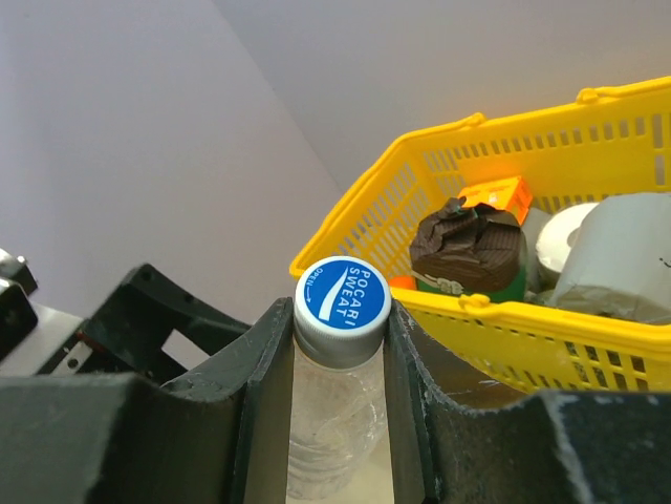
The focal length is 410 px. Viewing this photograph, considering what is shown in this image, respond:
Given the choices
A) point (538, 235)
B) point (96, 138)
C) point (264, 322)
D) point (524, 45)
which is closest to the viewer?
point (264, 322)

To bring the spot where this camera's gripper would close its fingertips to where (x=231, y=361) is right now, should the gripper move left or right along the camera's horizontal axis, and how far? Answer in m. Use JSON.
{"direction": "left", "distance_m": 0.022}

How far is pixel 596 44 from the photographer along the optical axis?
0.456 m

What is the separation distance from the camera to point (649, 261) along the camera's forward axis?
32.4 centimetres

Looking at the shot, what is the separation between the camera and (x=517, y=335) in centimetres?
35.8

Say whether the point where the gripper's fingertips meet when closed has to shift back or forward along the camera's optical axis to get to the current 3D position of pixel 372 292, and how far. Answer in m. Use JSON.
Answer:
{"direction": "back", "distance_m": 0.024}

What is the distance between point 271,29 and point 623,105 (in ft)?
1.931

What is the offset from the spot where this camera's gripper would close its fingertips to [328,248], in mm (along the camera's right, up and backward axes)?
(-20, 32, -445)

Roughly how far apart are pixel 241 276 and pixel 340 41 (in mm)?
482

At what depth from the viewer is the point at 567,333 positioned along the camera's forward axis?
0.288m

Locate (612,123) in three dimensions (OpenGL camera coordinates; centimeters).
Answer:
(30.5, 15.3, -46.1)

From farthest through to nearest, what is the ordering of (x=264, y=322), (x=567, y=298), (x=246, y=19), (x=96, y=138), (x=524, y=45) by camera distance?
(x=246, y=19) > (x=96, y=138) > (x=524, y=45) > (x=567, y=298) > (x=264, y=322)

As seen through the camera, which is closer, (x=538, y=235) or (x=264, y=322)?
(x=264, y=322)

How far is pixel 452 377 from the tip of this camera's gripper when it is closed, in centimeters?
7.4

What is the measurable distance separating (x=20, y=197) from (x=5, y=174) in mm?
37

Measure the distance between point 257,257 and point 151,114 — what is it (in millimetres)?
335

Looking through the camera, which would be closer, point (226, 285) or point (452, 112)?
point (452, 112)

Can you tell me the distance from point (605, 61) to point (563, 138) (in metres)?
0.091

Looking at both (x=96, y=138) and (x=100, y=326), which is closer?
(x=100, y=326)

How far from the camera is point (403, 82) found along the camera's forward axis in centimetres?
65.5

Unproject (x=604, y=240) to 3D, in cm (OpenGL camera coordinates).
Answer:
(22.5, 1.5, -35.3)

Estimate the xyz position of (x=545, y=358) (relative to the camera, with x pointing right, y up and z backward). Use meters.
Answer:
(0.181, -0.090, -0.368)

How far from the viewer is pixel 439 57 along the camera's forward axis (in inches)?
23.02

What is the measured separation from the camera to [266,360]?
8.8cm

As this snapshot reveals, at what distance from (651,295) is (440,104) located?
43.4 centimetres

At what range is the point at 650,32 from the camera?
420 mm

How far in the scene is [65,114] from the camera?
649 mm
